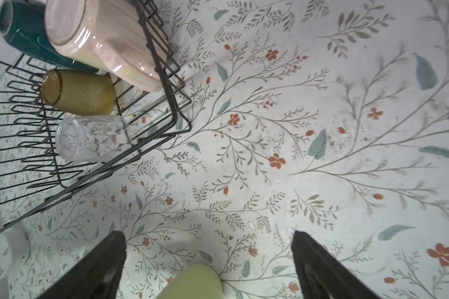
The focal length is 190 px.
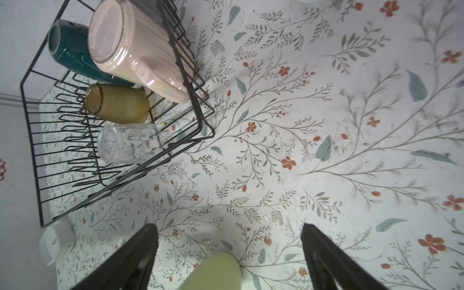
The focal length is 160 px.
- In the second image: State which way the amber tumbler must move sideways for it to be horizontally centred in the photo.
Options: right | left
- right
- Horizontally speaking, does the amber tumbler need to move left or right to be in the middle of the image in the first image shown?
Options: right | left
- right
